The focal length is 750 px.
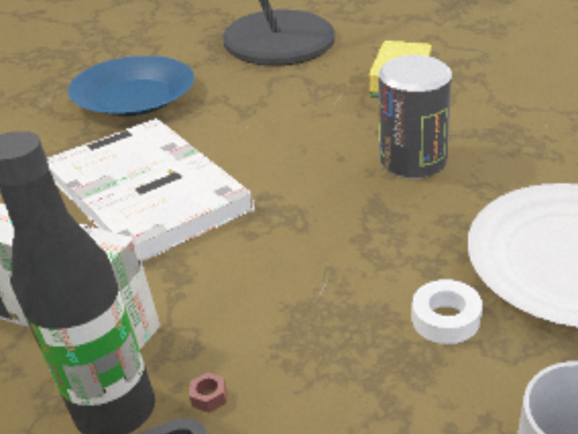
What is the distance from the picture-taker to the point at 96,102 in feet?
3.203

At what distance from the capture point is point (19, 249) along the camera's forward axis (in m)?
0.484

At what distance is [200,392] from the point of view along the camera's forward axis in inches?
23.41

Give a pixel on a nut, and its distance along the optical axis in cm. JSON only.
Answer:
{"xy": [206, 386], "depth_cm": 59.6}

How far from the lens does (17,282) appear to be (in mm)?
495

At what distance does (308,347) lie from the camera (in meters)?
0.625

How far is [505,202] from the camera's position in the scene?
0.735 m

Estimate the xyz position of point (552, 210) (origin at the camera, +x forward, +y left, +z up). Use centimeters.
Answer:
(72.9, -26.3, 0.8)

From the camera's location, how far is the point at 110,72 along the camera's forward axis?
3.366 ft

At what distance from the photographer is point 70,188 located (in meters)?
0.806
